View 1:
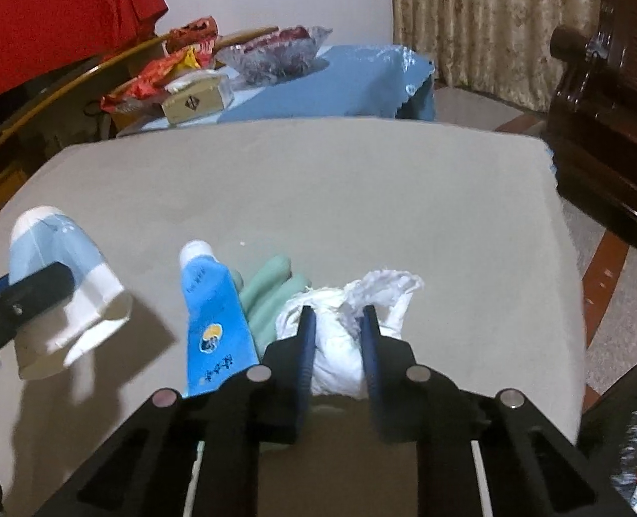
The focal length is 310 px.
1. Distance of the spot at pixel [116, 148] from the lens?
506 mm or so.
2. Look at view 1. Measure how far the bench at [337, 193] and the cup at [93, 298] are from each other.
About 203 mm, straight-line.
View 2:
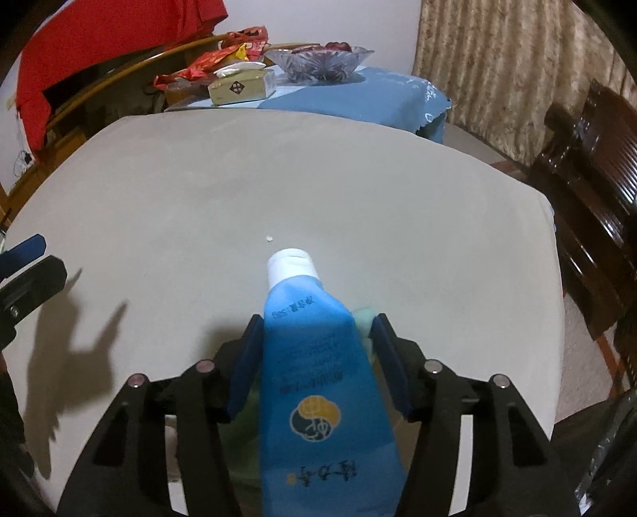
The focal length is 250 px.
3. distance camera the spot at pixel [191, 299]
That's 141 mm.
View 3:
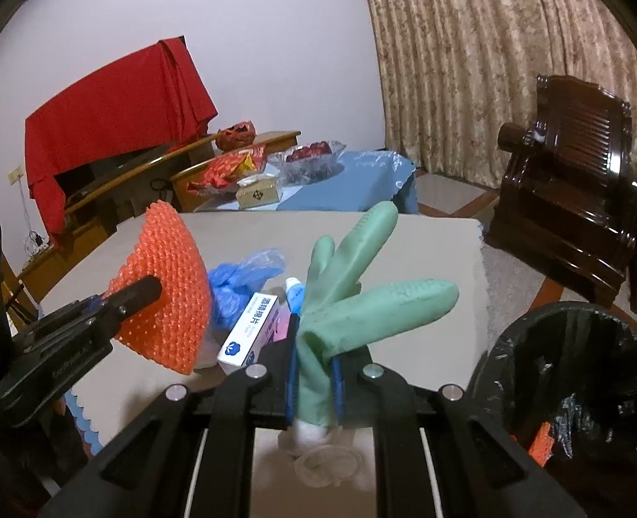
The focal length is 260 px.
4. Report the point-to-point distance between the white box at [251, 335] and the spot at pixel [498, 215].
That's roughly 1268 mm.
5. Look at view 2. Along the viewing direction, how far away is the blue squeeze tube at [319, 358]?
About 93 mm.
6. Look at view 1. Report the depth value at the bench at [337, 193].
Its depth is about 260 mm.
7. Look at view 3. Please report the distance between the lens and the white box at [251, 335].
That's 257 mm.
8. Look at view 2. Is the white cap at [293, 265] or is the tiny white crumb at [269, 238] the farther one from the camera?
The tiny white crumb is further away.
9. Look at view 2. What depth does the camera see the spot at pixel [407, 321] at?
It's about 129 mm away.
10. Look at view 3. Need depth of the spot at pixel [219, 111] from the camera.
Somewhere near 1469 mm.
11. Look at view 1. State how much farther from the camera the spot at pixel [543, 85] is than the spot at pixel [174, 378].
Around 1069 mm, I think.
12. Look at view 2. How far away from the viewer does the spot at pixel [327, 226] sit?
I'd say 173 mm.
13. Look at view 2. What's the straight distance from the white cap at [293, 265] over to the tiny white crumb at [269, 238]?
roughly 43 mm
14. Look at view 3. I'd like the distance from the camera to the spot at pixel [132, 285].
Roughly 136 mm from the viewpoint.
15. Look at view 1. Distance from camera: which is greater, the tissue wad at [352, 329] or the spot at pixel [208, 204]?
It would be the spot at pixel [208, 204].
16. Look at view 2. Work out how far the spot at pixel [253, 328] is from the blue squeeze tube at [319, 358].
My estimate is 31 mm.
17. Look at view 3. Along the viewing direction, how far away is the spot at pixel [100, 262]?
Maybe 647 mm.
